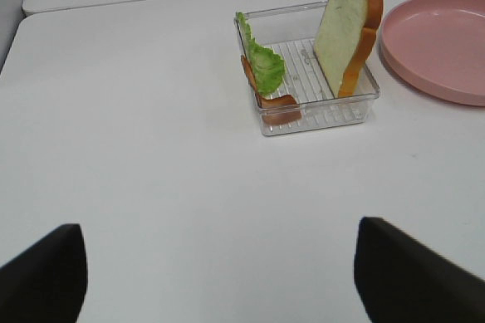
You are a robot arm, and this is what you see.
A cursor meant for the lettuce leaf seen at (266, 63) was placed on the bread slice seen at (345, 38) by mistake. Which direction, as seen in this photo, corrects it: left or right? Answer: left
Is the bread slice seen at (345, 38) closer to the image's right edge than to its left edge? Answer: yes
